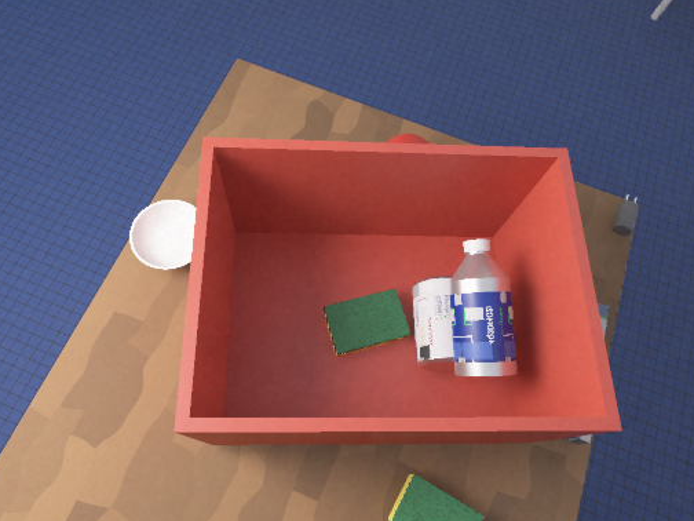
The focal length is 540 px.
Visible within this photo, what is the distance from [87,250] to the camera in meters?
1.576

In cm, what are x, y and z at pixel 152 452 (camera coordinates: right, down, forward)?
(-23.9, 23.5, 65.5)

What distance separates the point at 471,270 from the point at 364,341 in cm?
17.4

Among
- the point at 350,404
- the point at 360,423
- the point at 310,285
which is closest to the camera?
the point at 360,423

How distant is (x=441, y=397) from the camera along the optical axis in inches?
27.83

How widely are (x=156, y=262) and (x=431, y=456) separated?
44.4 centimetres

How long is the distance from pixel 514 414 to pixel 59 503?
568mm

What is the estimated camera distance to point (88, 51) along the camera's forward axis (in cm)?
183.8

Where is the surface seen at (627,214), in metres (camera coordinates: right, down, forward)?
(0.416, -0.068, 0.807)

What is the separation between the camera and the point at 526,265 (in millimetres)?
678

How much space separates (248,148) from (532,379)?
0.430 meters

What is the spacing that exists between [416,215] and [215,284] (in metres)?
0.288

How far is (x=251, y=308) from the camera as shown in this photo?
2.394ft

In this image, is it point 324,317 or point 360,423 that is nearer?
point 360,423

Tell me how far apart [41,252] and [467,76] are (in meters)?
1.514

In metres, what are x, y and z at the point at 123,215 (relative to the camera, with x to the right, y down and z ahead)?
(-0.681, -0.136, 1.626)

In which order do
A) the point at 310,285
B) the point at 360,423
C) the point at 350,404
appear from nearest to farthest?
the point at 360,423 → the point at 350,404 → the point at 310,285

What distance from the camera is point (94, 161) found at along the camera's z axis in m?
1.684

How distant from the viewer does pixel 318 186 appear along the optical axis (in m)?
0.650

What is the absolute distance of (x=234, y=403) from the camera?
0.682 m

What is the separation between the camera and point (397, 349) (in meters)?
0.726
